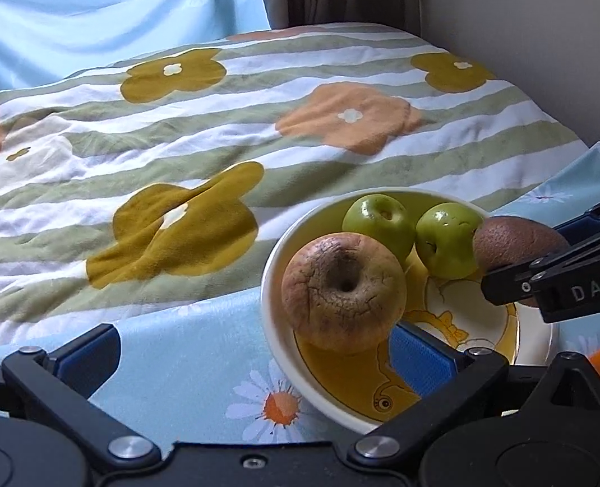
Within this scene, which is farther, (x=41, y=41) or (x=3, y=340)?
(x=41, y=41)

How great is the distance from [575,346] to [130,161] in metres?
0.741

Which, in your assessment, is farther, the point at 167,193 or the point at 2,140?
the point at 2,140

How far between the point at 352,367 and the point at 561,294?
0.141 m

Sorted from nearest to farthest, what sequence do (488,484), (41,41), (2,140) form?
(488,484)
(2,140)
(41,41)

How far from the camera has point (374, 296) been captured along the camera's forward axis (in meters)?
0.222

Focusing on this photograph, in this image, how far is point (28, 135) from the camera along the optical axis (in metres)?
0.784

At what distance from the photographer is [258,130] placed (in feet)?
2.544

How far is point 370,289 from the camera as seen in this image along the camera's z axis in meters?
0.223

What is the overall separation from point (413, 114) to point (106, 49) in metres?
1.058

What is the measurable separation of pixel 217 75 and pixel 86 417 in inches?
37.72

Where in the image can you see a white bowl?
[273,286]

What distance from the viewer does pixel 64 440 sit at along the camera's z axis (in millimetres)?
56

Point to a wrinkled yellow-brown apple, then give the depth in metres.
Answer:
[342,292], 0.225 metres

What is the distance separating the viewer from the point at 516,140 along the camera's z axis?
2.303 ft

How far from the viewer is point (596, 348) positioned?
9.95 inches

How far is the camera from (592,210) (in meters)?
0.194

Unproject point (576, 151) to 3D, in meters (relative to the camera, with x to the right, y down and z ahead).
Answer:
(0.543, -0.172, 0.669)

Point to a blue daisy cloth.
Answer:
(205, 348)

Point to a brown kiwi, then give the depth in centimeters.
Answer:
(516, 242), 19.7 centimeters

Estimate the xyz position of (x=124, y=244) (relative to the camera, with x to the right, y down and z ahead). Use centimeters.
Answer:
(-25.8, 0.2, 57.7)
